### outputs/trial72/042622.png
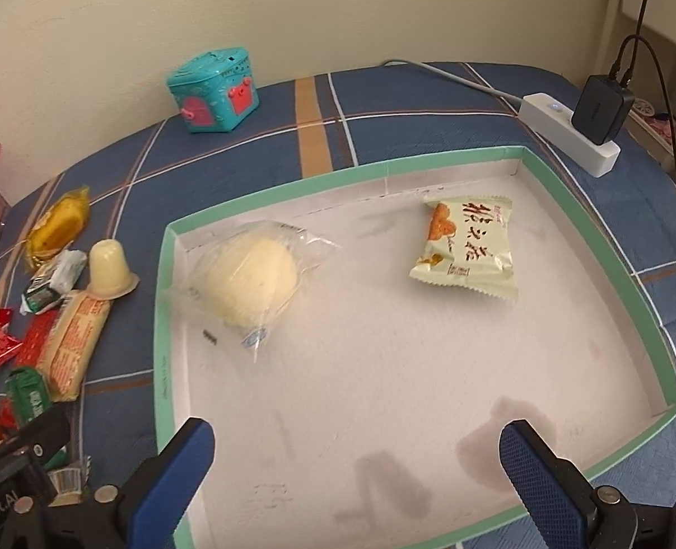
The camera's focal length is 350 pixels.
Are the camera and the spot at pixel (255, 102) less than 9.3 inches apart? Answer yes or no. no
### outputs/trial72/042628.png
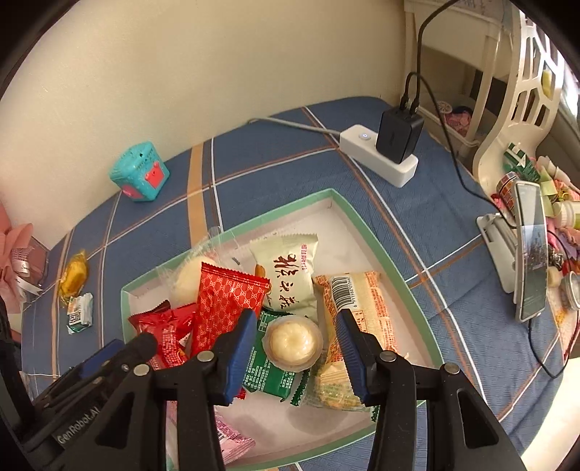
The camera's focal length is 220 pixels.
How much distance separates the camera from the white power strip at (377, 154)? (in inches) 10.3 inches
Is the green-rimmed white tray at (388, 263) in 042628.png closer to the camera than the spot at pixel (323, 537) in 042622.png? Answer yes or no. no
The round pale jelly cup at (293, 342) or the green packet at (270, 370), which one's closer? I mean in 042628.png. the round pale jelly cup
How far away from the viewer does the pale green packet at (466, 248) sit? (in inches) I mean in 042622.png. 7.9 inches
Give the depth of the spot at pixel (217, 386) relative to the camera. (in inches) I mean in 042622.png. 7.4 inches
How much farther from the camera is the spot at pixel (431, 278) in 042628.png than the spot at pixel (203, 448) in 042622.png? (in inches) 4.6 inches
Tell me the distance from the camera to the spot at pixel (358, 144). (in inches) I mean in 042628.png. 10.8 inches
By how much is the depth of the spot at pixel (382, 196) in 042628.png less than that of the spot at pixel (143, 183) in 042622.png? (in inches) 2.5 inches
